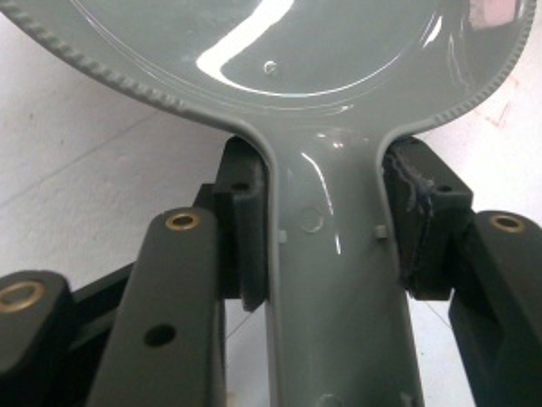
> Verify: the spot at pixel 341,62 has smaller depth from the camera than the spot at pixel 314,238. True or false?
false
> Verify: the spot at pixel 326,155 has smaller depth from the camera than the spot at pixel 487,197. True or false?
true
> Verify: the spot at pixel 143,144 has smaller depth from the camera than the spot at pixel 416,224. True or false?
false
